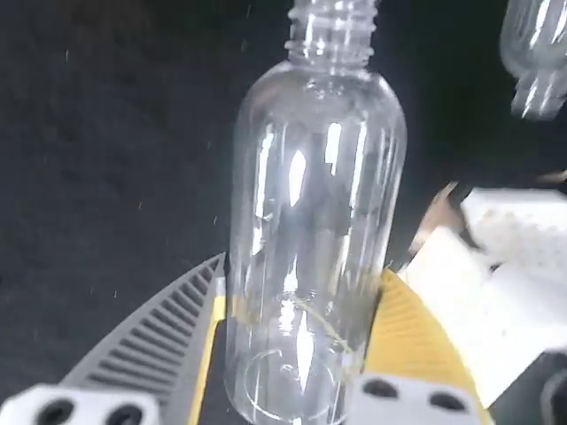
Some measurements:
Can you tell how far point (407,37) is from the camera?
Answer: 18.1cm.
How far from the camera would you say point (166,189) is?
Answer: 20.7cm.
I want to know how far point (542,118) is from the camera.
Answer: 19.9cm.
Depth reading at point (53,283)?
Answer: 22.9cm.
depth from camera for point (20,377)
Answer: 25.8cm.
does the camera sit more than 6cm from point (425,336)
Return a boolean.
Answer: True
